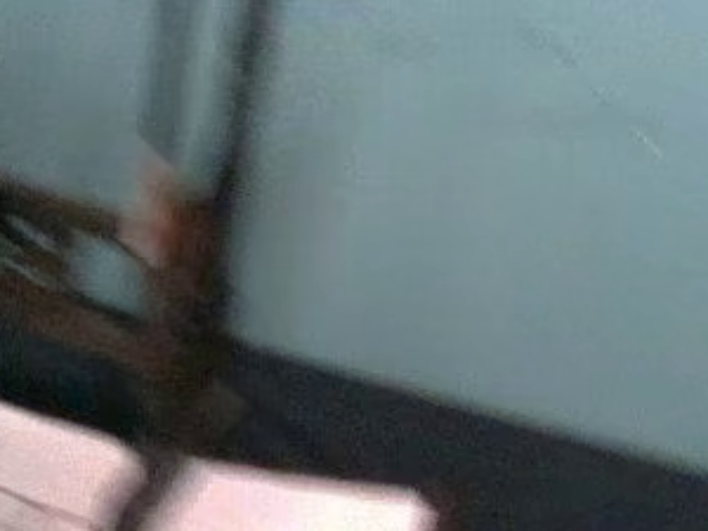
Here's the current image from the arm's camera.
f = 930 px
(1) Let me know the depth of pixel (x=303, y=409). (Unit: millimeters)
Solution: 434 mm
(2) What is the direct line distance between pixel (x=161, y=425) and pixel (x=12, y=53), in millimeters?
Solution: 230 mm
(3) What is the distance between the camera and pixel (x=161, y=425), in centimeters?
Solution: 32.4 cm
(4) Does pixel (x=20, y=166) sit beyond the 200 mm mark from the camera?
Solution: yes
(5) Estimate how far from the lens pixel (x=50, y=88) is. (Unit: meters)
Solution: 0.462 m
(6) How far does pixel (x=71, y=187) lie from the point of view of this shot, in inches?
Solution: 18.8 in
